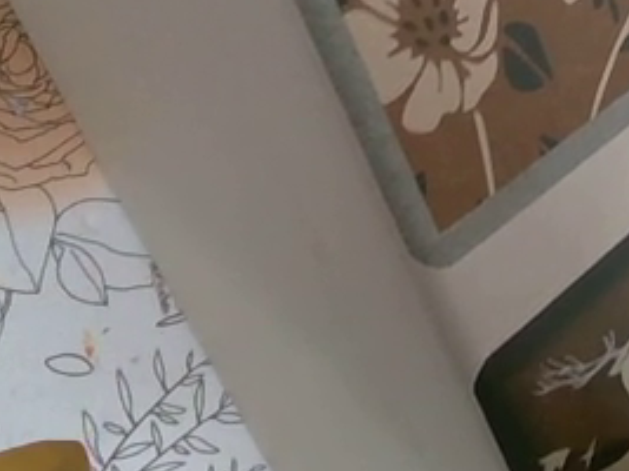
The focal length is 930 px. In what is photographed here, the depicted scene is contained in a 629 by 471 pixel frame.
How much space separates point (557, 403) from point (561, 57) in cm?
3.1

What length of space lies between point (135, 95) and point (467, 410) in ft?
0.183

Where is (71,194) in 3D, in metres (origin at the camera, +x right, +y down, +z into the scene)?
(-0.038, -0.007, 0.146)

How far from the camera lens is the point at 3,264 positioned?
14.2 centimetres

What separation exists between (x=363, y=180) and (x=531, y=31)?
0.066 feet

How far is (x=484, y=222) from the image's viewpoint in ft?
0.258

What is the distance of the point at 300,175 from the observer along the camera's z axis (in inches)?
3.35

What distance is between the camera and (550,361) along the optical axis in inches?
3.33

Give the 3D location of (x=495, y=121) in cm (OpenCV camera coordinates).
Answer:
(1.5, -1.0, 7.8)

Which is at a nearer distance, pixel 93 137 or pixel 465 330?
pixel 465 330

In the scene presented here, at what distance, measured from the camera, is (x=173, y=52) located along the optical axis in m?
0.094

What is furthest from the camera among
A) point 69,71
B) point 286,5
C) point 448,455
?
point 69,71

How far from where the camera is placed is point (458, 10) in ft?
0.244

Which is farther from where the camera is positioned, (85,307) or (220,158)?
(85,307)

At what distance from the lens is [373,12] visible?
7.1 centimetres

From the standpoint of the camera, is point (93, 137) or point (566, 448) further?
point (93, 137)

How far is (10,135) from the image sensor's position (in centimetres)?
14.0

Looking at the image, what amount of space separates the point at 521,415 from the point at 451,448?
0.40 inches

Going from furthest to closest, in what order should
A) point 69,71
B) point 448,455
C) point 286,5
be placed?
point 69,71
point 448,455
point 286,5

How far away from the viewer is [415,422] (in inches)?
3.73

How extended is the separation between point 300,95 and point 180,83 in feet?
0.083

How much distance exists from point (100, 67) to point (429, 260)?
0.060 m

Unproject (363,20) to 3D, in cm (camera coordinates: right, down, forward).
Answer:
(0.4, -1.7, 7.0)
